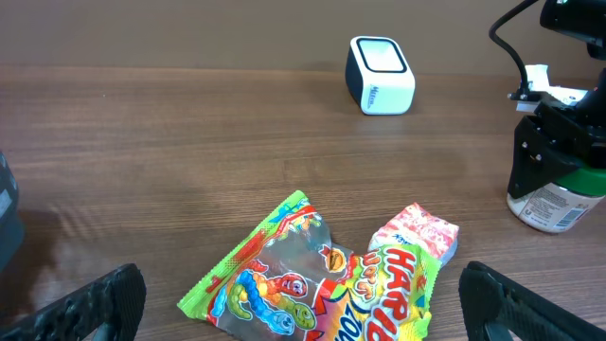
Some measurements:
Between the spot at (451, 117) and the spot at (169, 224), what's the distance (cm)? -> 46.1 cm
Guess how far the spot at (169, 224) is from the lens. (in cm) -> 29.1 cm
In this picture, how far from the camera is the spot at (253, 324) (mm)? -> 207 mm
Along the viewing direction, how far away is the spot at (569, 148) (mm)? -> 277 mm
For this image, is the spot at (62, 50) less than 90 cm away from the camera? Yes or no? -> yes
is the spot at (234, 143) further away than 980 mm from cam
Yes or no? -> no
